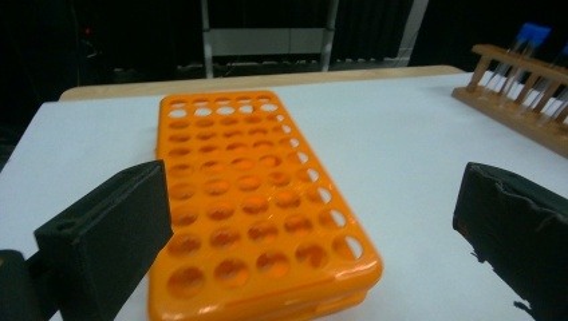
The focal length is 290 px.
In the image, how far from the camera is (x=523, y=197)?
6.6 centimetres

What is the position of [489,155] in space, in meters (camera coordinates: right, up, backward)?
(0.252, 0.006, -0.354)

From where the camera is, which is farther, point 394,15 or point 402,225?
point 394,15

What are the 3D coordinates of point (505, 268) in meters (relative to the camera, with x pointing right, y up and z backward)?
(0.054, -0.026, -0.071)

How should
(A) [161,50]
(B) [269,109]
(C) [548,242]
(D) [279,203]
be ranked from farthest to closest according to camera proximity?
(A) [161,50] > (B) [269,109] > (D) [279,203] > (C) [548,242]

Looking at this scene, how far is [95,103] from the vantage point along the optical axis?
14.91 inches

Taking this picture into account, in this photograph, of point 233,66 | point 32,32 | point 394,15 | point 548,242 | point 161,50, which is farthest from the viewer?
point 394,15

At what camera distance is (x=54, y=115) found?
348 millimetres

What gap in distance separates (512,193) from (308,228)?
124 mm

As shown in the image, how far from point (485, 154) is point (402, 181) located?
0.457ft

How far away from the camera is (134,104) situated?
38.5 cm

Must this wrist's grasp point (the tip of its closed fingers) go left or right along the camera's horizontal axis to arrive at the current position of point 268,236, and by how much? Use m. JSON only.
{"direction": "left", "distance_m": 0.019}

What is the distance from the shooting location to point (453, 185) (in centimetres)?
30.3

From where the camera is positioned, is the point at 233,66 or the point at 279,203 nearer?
the point at 279,203

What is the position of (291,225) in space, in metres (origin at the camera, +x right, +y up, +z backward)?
(0.005, -0.040, -0.183)

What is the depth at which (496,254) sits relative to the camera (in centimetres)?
7.3

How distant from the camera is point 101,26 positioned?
5.520 ft

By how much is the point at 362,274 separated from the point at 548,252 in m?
0.108

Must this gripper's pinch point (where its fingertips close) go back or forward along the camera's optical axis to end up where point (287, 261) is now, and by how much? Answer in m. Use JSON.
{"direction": "forward", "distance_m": 0.048}

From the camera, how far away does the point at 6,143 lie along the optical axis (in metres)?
1.132

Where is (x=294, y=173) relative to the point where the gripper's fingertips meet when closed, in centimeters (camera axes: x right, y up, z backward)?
(-0.2, -0.2, -10.9)

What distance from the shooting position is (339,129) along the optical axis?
377 millimetres

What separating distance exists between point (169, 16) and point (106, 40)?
567 millimetres

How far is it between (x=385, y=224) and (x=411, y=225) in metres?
0.024

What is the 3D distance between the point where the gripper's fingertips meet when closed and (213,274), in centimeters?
7.8

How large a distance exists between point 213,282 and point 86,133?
0.275 metres

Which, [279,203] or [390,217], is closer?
[279,203]
